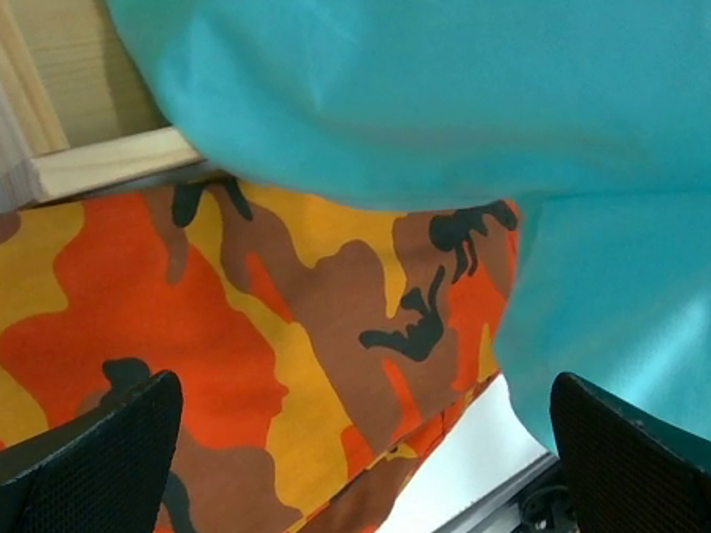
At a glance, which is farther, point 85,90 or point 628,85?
point 85,90

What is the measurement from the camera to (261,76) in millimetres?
279

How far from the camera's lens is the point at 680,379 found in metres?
0.18

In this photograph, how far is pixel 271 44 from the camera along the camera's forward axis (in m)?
0.27

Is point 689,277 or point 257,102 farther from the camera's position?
point 257,102

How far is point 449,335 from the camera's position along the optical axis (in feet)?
1.49

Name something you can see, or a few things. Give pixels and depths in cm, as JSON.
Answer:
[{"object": "trousers", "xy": [110, 323], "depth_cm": 28.5}]

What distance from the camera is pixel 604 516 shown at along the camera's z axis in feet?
0.36

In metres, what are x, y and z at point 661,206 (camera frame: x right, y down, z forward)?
(0.100, -0.020, 0.200)

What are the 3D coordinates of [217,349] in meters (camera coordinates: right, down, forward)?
(-0.071, 0.043, 0.319)

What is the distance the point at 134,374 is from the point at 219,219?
0.09 metres

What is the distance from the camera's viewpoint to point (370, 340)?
40.8 centimetres

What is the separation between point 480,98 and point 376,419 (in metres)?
0.24

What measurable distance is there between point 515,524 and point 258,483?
0.32 m

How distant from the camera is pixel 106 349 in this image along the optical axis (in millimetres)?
282

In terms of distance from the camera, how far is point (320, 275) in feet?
1.25

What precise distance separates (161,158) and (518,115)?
0.528ft
